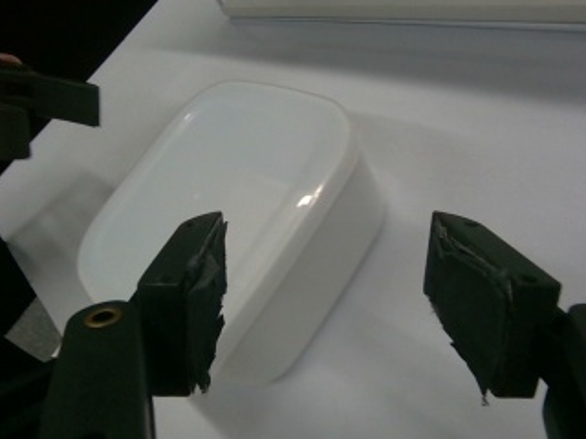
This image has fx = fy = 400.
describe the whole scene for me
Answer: Two dark gripper fingers with worn, ragged edges reach in from the lower left and right, and a smooth white box-like object with rounded corners lies on a white surface behind them. Another dark part pokes in at the upper left, and the edge of a pale object shows along the top. Beyond the surface on the left it's mostly dark.
What's the 3D distance pixel (445, 364) to pixel (328, 379)? Reply in plain English.
Answer: Close to 5.0 cm.
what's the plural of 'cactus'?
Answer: It's 'cacti', though 'cactuses' is also accepted.
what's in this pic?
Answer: A glossy white rounded-rectangular container sits on a white surface, with dark gripper fingers in the foreground.
Which of the two, the container at (238, 205) or pixel (306, 81), is further from the camera? Reply in plain English.
Answer: Pixel (306, 81) is more distant.
